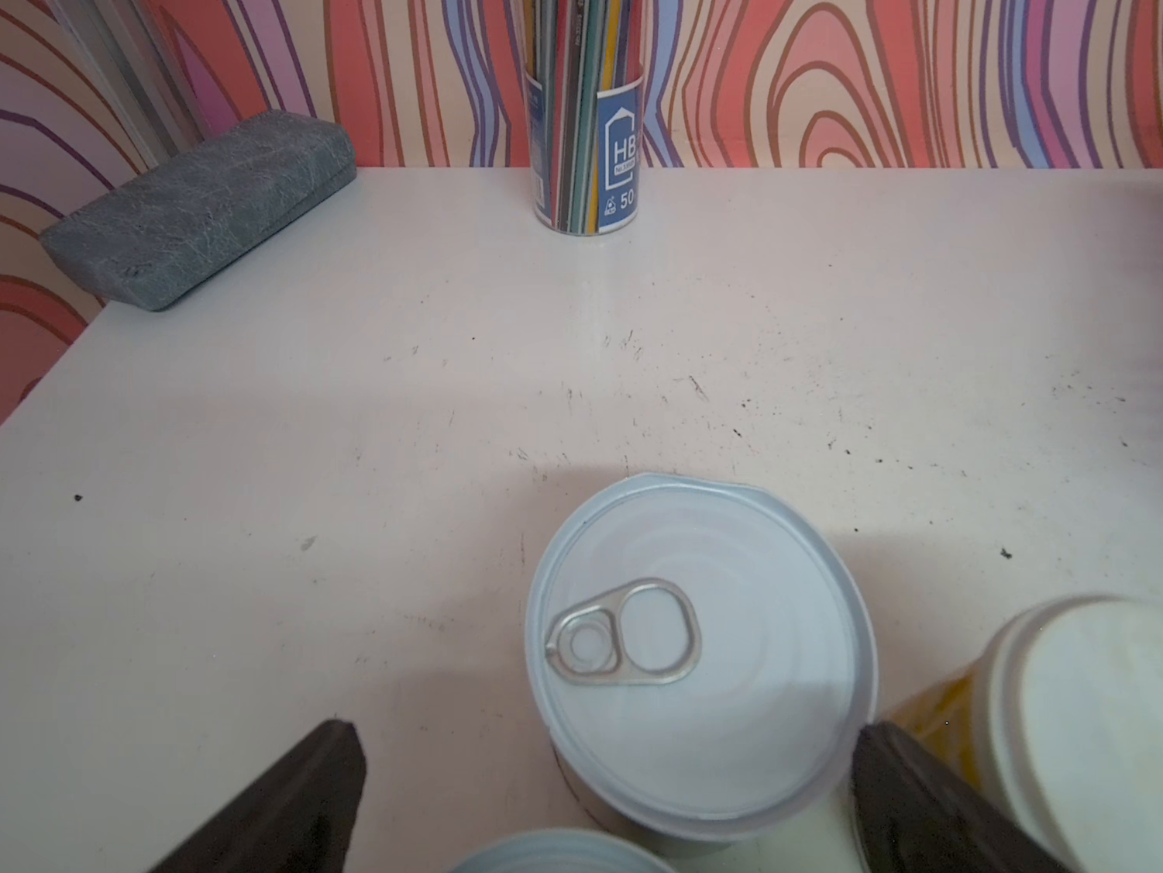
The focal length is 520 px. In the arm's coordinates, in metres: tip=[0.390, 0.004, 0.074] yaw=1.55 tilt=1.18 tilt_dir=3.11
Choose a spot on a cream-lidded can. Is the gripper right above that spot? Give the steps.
Cream-lidded can: at (1146, 742)
Spot straight below the gripper: (604, 760)
Gap right in the image ≈ 0.093 m
Gap up in the image ≈ -0.001 m
Image right, in the arm's axes = (cos(yaw), sin(yaw)) = (cos(1.55), sin(1.55)) = (0.021, 1.000)
Image up, in the arm's axes = (-sin(yaw), cos(yaw)) = (-1.000, 0.021)
Move = gap right * image right + gap up * image up = 0.093 * (0.021, 1.000) + (-0.001) * (-1.000, 0.021) = (0.003, 0.093) m
Goal = tip + move = (0.390, 0.004) + (0.003, 0.093) = (0.393, 0.097) m
Distance to move = sqrt(0.003^2 + 0.093^2) = 0.093 m
Lined up (within 0.02 m)? 0.093 >= 0.02, so no
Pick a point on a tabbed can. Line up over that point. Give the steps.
Tabbed can: at (696, 650)
Spot straight below the gripper: (604, 760)
Gap right in the image ≈ 0.020 m
Gap up in the image ≈ 0.018 m
Image right, in the arm's axes = (cos(yaw), sin(yaw)) = (cos(1.55), sin(1.55)) = (0.021, 1.000)
Image up, in the arm's axes = (-sin(yaw), cos(yaw)) = (-1.000, 0.021)
Move = gap right * image right + gap up * image up = 0.020 * (0.021, 1.000) + 0.018 * (-1.000, 0.021) = (-0.018, 0.020) m
Goal = tip + move = (0.390, 0.004) + (-0.018, 0.020) = (0.372, 0.024) m
Distance to move = sqrt((-0.018)^2 + 0.020^2) = 0.027 m
Lined up before the move (within 0.02 m)? 0.027 >= 0.02, so no
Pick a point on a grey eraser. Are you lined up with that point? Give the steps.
Grey eraser: at (195, 208)
Spot straight below the gripper: (604, 760)
Gap right in the image ≈ -0.219 m
Gap up in the image ≈ 0.256 m
Image right, in the arm's axes = (cos(yaw), sin(yaw)) = (cos(1.55), sin(1.55)) = (0.021, 1.000)
Image up, in the arm's axes = (-sin(yaw), cos(yaw)) = (-1.000, 0.021)
Move = gap right * image right + gap up * image up = -0.219 * (0.021, 1.000) + 0.256 * (-1.000, 0.021) = (-0.261, -0.214) m
Goal = tip + move = (0.390, 0.004) + (-0.261, -0.214) = (0.129, -0.210) m
Distance to move = sqrt((-0.261)^2 + (-0.214)^2) = 0.338 m
Lined up (within 0.02 m)? 0.338 >= 0.02, so no
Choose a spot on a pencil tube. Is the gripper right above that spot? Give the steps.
Pencil tube: at (588, 163)
Spot straight below the gripper: (604, 760)
Gap right in the image ≈ -0.007 m
Gap up in the image ≈ 0.275 m
Image right, in the arm's axes = (cos(yaw), sin(yaw)) = (cos(1.55), sin(1.55)) = (0.021, 1.000)
Image up, in the arm's axes = (-sin(yaw), cos(yaw)) = (-1.000, 0.021)
Move = gap right * image right + gap up * image up = -0.007 * (0.021, 1.000) + 0.275 * (-1.000, 0.021) = (-0.275, -0.001) m
Goal = tip + move = (0.390, 0.004) + (-0.275, -0.001) = (0.115, 0.003) m
Distance to move = sqrt((-0.275)^2 + (-0.001)^2) = 0.275 m
Lined up (within 0.02 m)? 0.275 >= 0.02, so no
